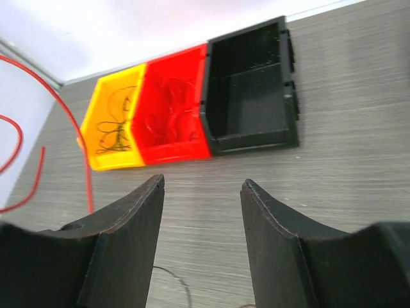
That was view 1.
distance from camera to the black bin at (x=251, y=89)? From the lens, the black bin at (x=251, y=89) is about 40.8 cm away.
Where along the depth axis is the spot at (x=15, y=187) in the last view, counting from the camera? Measured from the camera, the spot at (x=15, y=187) in the last view is 61.1 cm away.
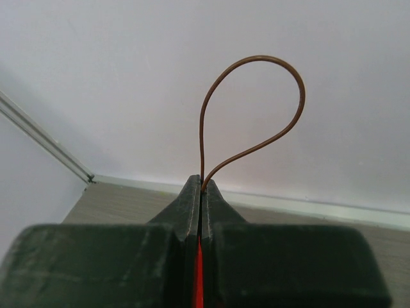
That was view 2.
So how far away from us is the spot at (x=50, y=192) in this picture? The spot at (x=50, y=192) appears at a camera distance of 70.9 cm.
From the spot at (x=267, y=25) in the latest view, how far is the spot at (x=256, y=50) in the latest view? The vector from the spot at (x=267, y=25) in the latest view to the spot at (x=256, y=50) in the latest view has a length of 2.9 cm.
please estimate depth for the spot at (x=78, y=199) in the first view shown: The depth at the spot at (x=78, y=199) in the first view shown is 48.8 cm.
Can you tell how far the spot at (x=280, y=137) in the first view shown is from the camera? The range from the camera to the spot at (x=280, y=137) in the first view shown is 31.2 cm.
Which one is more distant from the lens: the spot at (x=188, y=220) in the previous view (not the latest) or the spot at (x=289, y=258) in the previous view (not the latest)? Between the spot at (x=188, y=220) in the previous view (not the latest) and the spot at (x=289, y=258) in the previous view (not the latest), the object deeper in the scene is the spot at (x=188, y=220) in the previous view (not the latest).
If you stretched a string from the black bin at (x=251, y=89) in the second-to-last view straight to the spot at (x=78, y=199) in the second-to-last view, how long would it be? The black bin at (x=251, y=89) in the second-to-last view and the spot at (x=78, y=199) in the second-to-last view are 38.5 cm apart.
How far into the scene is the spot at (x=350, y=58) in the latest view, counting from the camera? The distance from the camera to the spot at (x=350, y=58) in the latest view is 24.0 cm.
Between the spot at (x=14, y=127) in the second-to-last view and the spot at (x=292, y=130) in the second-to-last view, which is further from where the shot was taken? Between the spot at (x=14, y=127) in the second-to-last view and the spot at (x=292, y=130) in the second-to-last view, the one that lies farther from the camera is the spot at (x=14, y=127) in the second-to-last view.
